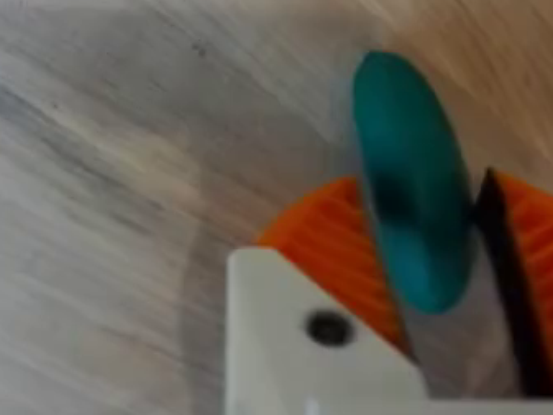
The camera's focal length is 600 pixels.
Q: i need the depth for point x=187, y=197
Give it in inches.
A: 7.2 in
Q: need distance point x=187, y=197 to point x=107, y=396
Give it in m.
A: 0.064 m
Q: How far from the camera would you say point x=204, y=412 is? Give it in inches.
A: 7.4 in
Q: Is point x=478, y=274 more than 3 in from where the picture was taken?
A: yep
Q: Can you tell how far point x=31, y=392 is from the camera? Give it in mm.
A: 173 mm
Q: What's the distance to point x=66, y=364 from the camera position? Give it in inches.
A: 6.9 in
